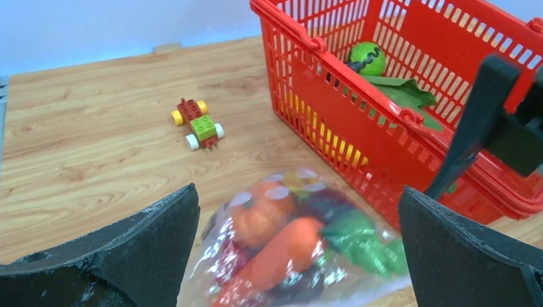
- sensor-to-point (89, 113) distance: 65.4 centimeters
- real distance point (239, 78) to point (89, 113): 28.5 centimeters
- Distance (point (112, 62), point (513, 18)): 73.3 centimeters
- Distance (point (349, 101), point (423, 33)): 29.5 centimeters
